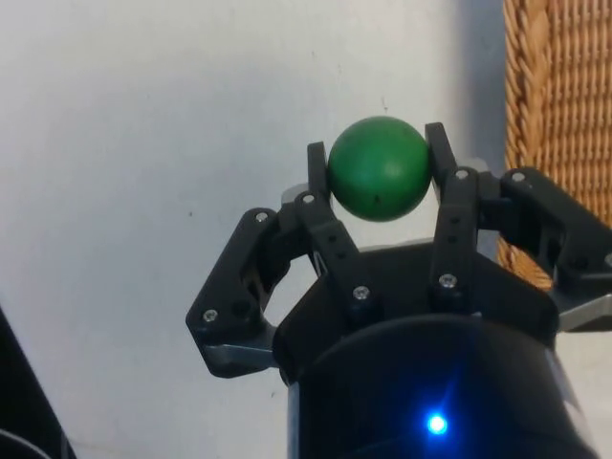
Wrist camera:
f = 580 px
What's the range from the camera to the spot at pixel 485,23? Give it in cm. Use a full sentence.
Relative to the camera, the spot at pixel 485,23 sits at a depth of 36.7 cm.
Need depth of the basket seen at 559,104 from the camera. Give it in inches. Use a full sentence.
Looking through the camera, the basket seen at 559,104 is about 15.3 in away.
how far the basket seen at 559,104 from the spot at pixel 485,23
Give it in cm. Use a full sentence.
distance from the basket seen at 559,104 to the spot at pixel 485,23 is roughly 7.5 cm
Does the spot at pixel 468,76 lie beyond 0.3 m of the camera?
Yep.
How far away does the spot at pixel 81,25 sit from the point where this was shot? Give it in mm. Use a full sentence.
Seen from the camera, the spot at pixel 81,25 lies at a depth of 371 mm.
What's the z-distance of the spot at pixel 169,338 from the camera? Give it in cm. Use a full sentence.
The depth of the spot at pixel 169,338 is 53.6 cm.
